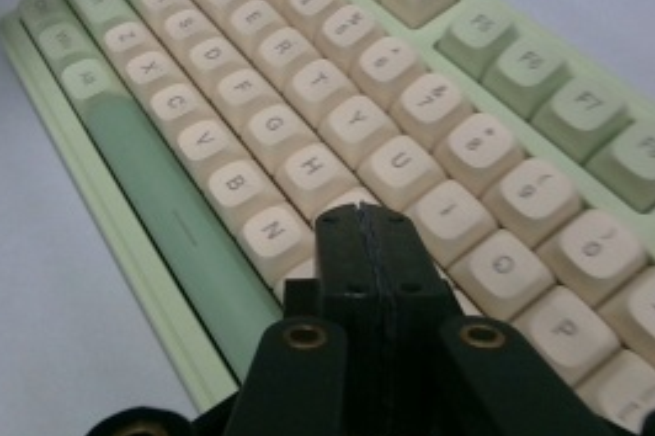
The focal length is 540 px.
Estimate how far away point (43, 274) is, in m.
0.174
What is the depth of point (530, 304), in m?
0.121
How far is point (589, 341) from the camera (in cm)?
11.4
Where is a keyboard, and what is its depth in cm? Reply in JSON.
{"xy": [274, 72], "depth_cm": 16.7}
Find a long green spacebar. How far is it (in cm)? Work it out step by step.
Position in the image: (227, 294)
Edges: (159, 247), (213, 213)
Apparent size = sqrt((213 - 159)**2 + (247 - 213)**2) = 64 px
Real size ~ 1.7 cm
Distance from the camera = focal length * real size / apparent size = 540 * 1.7 / 64 = 14.3 cm
